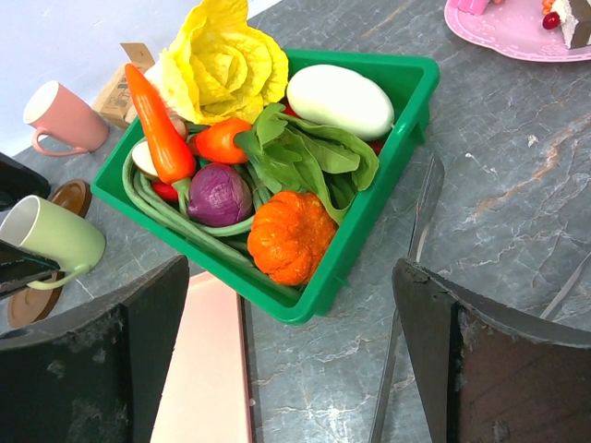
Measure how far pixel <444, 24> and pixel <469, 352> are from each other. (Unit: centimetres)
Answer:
40.9
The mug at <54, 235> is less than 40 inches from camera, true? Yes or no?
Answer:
yes
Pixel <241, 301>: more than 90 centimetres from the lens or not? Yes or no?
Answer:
no
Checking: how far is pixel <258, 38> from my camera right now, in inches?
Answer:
15.3
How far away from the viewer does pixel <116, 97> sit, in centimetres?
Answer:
56.0
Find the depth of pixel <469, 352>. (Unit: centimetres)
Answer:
8.7
